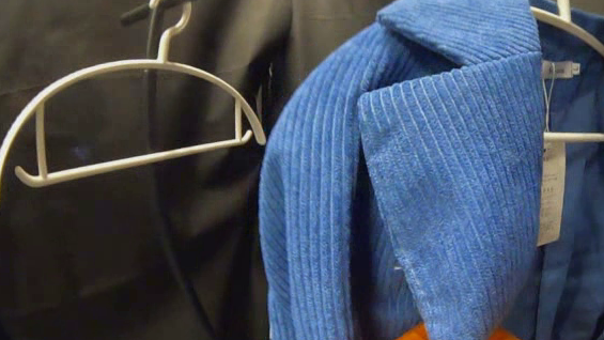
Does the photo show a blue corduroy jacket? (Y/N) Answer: Y
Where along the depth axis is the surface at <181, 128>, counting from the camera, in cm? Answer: 65.1 centimeters
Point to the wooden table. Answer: not in the image
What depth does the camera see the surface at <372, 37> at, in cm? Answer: 13.0 centimeters
